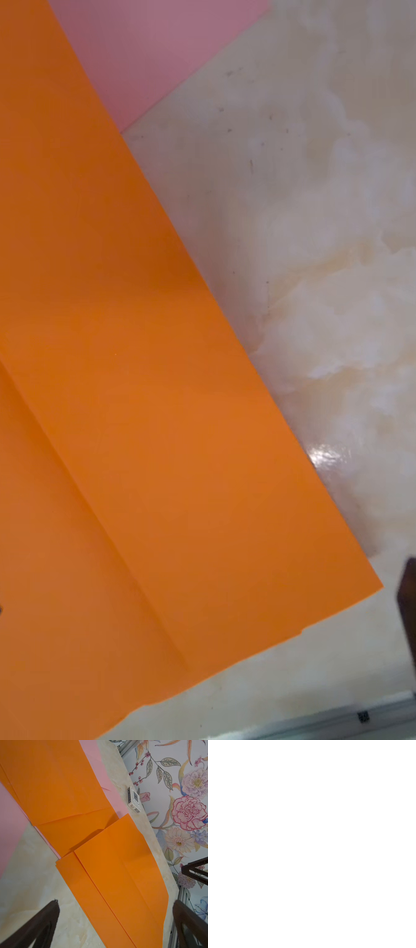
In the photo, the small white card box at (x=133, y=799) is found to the right of the gripper.
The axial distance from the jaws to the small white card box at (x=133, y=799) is 402 mm.
